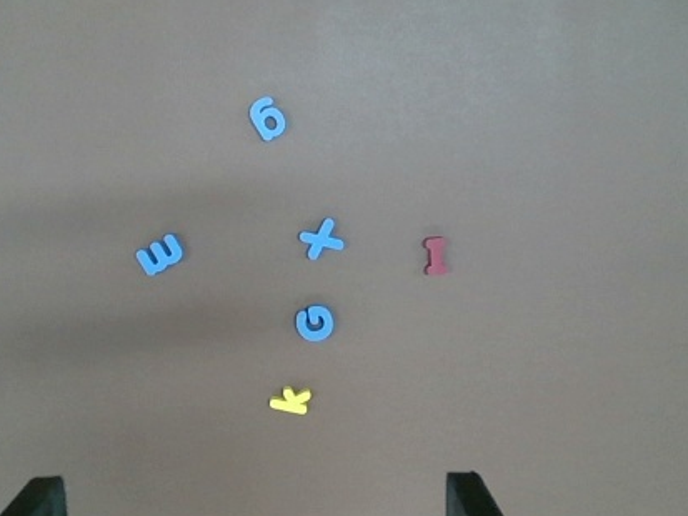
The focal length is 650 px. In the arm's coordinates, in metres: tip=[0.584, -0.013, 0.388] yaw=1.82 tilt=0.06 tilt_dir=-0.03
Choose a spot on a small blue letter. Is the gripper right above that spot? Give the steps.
Small blue letter: at (260, 112)
Going straight down, the gripper lands at: (290, 238)
Gap right in the picture ~ -0.022 m
Gap up in the picture ~ 0.106 m
Picture right, in the arm's axes = (cos(yaw), sin(yaw)) = (cos(1.82), sin(1.82)) = (-0.247, 0.969)
Picture up, in the arm's axes = (-sin(yaw), cos(yaw)) = (-0.969, -0.247)
Move = gap right * picture right + gap up * picture up = -0.022 * (-0.247, 0.969) + 0.106 * (-0.969, -0.247) = (-0.097, -0.048) m
Goal = tip + move = (0.584, -0.013) + (-0.097, -0.048) = (0.487, -0.061) m
Length of the move = sqrt((-0.097)**2 + (-0.048)**2) = 0.108 m
Lined up (within 0.02 m)? 0.108 >= 0.02, so no
